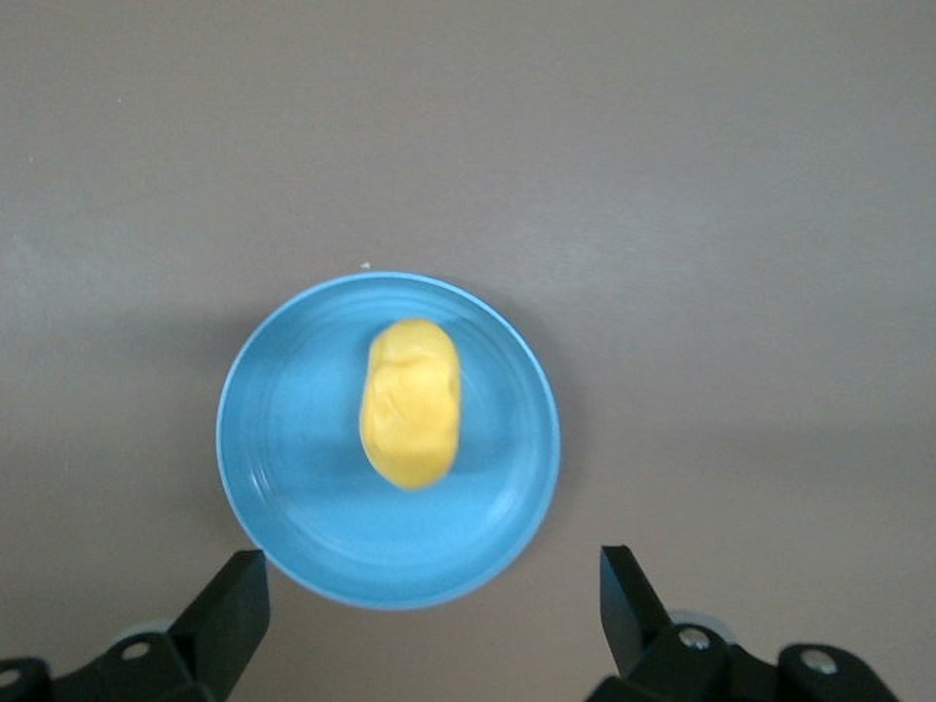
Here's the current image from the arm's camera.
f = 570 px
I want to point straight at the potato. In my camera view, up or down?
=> up
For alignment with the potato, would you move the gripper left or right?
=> left
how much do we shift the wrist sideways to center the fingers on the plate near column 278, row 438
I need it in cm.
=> left: 10.4 centimeters
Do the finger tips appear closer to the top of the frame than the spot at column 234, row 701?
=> yes
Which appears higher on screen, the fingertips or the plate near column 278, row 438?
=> the plate near column 278, row 438
